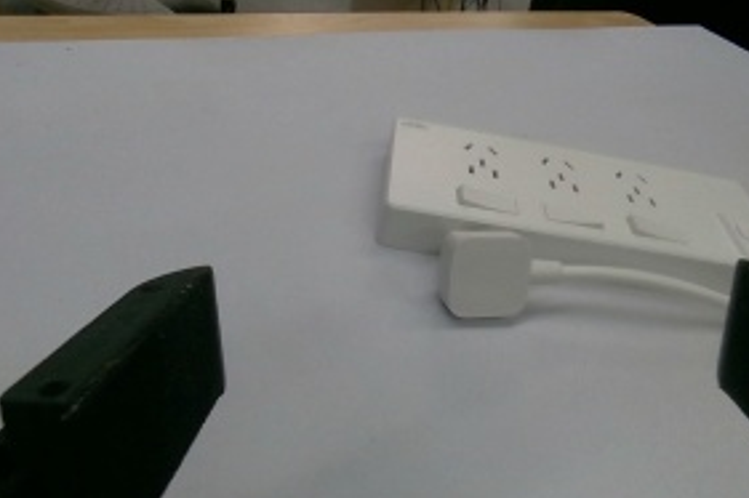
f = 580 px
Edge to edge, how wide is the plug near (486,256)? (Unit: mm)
Roughly 38 millimeters.

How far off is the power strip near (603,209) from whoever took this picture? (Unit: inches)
Roughly 11.7 inches.

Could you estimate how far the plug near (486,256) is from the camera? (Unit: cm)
Roughly 24.0 centimeters.

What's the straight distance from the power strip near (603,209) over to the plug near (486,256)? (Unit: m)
Roughly 0.091 meters.

